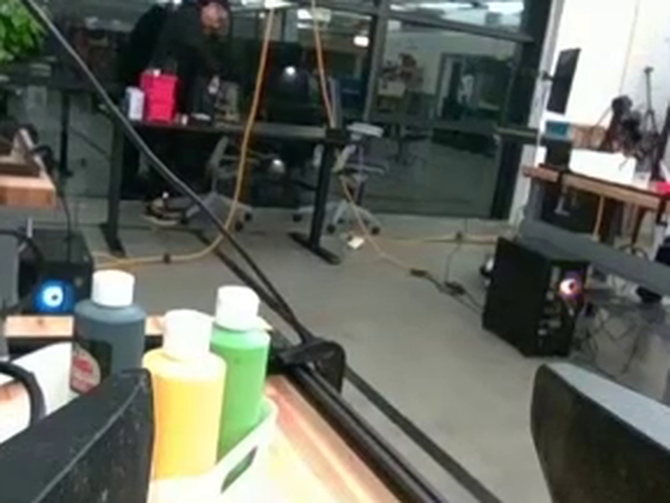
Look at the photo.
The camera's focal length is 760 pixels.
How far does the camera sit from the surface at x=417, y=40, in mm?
Approx. 5557 mm
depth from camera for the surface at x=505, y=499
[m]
Approx. 2.398 m
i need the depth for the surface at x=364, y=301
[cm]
Approx. 426.8 cm
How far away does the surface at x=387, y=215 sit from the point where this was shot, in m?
Approx. 5.776 m
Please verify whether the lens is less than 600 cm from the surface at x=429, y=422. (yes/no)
Yes
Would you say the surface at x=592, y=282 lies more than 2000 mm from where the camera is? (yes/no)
Yes
